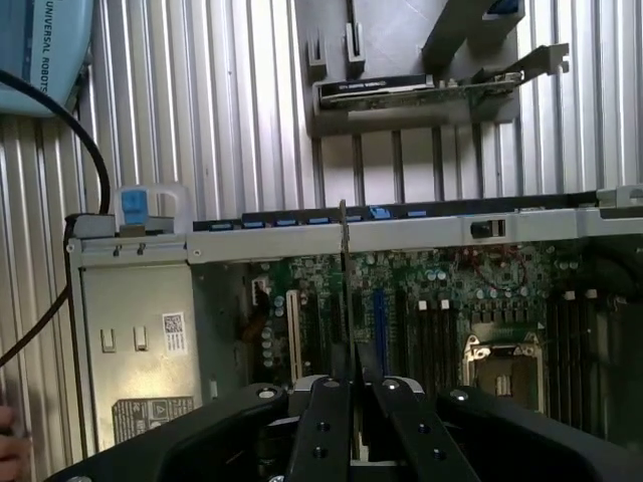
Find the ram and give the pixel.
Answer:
[344, 290]

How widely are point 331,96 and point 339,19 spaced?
0.388 ft

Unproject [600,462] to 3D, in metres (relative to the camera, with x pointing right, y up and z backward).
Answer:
(0.052, -0.040, -0.073)

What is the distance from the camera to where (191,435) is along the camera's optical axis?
84mm

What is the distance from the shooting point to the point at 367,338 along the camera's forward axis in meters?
0.382

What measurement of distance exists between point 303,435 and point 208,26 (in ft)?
1.339

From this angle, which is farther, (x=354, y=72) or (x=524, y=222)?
(x=354, y=72)

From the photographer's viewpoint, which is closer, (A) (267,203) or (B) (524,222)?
(B) (524,222)

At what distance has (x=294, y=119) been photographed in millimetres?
387

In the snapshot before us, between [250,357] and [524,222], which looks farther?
[250,357]

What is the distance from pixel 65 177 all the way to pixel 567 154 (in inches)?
19.63

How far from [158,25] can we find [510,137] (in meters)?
0.365

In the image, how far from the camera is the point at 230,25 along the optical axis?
38.4 cm

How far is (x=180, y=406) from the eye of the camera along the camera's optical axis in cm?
23.6

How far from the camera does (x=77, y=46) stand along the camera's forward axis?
0.351 meters

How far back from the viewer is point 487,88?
1.036ft

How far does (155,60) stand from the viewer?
385mm

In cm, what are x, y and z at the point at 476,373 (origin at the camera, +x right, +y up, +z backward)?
(15.1, -12.3, -37.9)
